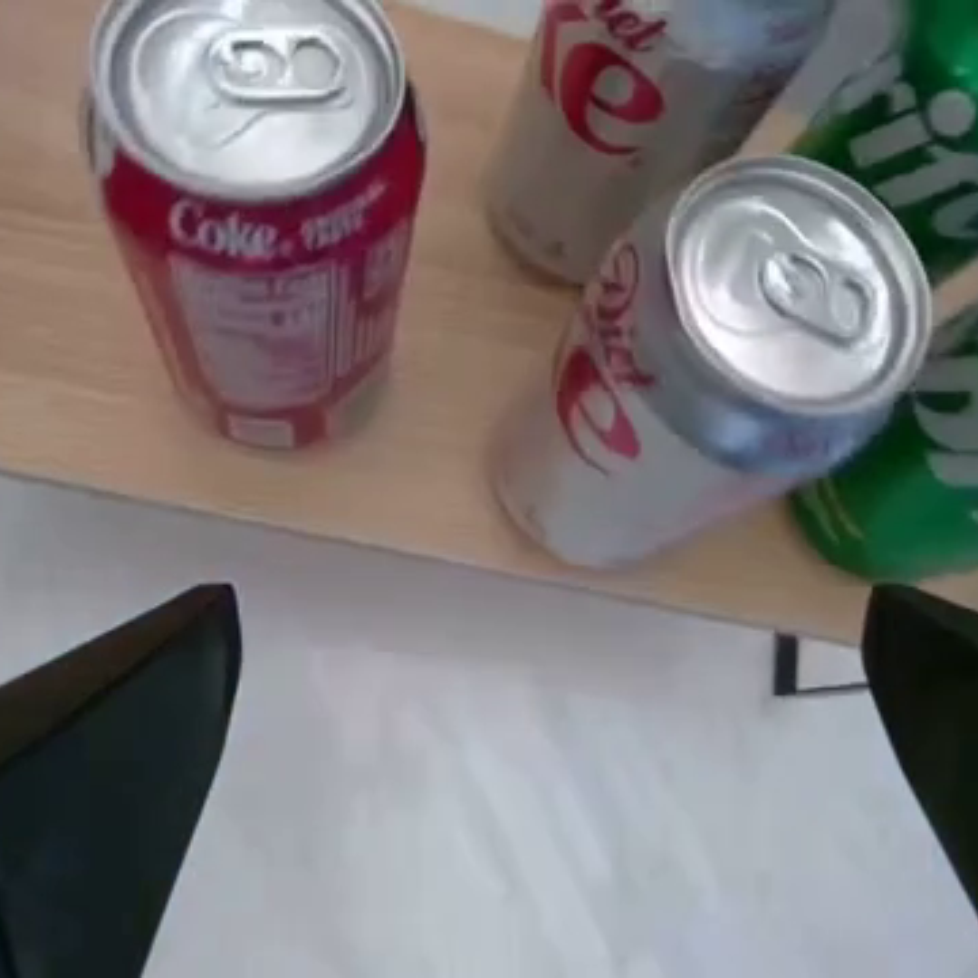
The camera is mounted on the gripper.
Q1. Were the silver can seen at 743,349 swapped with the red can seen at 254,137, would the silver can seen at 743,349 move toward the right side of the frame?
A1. No

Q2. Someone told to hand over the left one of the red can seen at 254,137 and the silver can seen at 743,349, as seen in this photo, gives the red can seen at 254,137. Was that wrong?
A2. No

